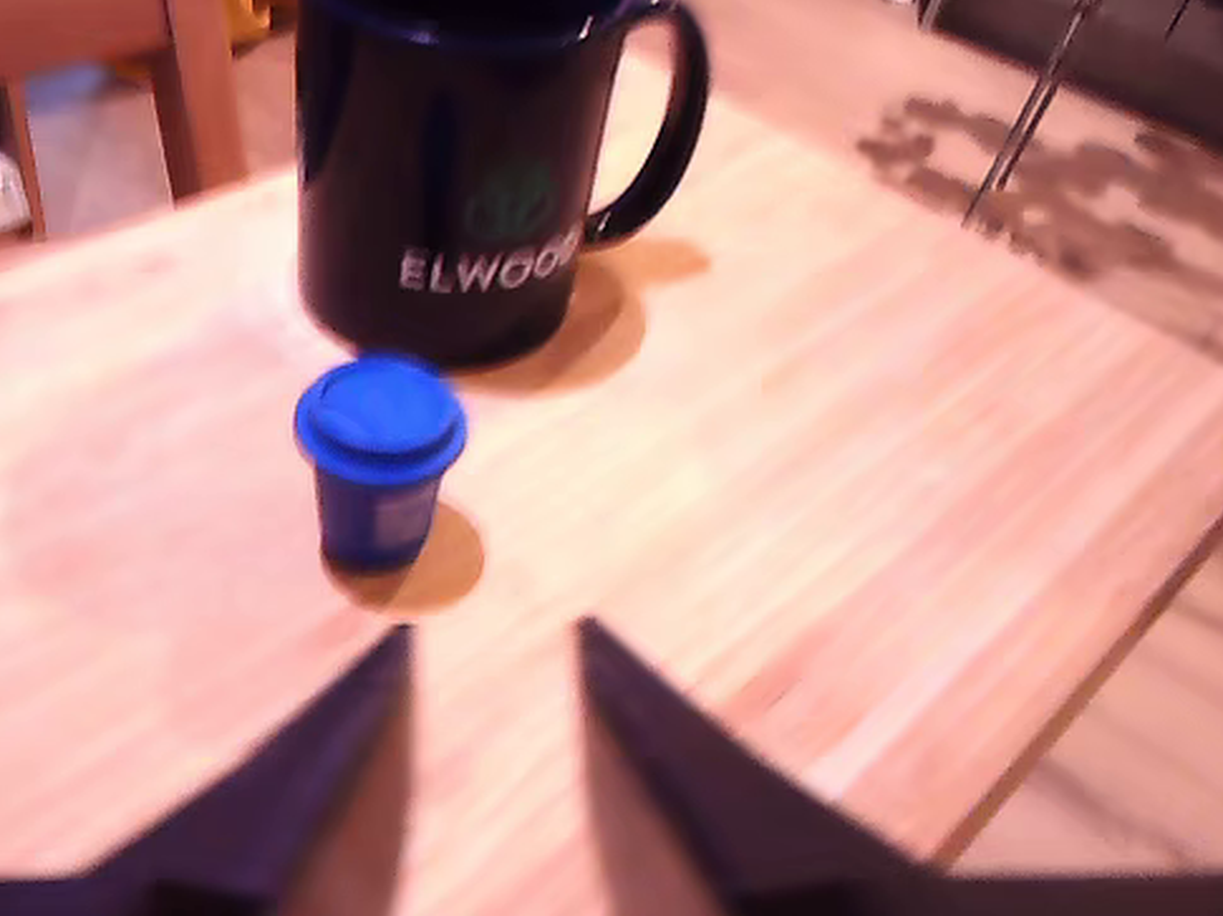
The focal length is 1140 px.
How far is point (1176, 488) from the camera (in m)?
0.30
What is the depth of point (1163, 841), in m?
0.96
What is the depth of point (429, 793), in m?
0.22
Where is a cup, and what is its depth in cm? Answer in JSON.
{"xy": [379, 425], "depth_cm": 23.2}
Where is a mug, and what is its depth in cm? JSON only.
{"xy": [492, 223], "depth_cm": 27.9}
